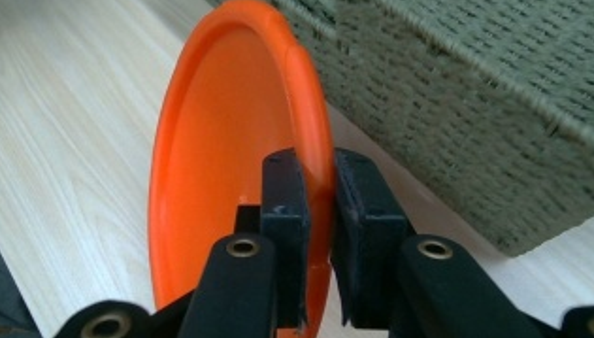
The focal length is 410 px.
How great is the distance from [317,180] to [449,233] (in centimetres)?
19.5

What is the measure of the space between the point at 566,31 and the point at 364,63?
0.184 m

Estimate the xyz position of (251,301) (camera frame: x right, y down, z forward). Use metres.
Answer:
(-0.006, 0.018, 0.058)

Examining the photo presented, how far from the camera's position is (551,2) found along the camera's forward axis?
0.320 meters

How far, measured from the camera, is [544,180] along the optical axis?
0.183 m

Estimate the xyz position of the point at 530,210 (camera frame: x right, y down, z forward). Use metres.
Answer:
(0.112, 0.020, 0.205)

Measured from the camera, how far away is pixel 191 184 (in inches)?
8.75

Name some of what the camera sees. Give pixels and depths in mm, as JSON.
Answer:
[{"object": "basket", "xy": [478, 67], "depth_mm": 169}, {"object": "plate", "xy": [232, 142], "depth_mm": 197}]

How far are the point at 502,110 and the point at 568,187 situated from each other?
0.041 m

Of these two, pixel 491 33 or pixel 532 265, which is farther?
pixel 491 33

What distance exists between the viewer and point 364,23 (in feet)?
0.675

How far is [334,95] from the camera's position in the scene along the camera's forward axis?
28.8 centimetres

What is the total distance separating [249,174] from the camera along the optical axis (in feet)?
0.621

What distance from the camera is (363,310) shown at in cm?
7.8

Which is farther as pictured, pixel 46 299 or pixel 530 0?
pixel 530 0

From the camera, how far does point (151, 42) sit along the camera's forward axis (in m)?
0.347

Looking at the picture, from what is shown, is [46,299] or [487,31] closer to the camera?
[46,299]

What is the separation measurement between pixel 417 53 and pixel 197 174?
0.126 metres
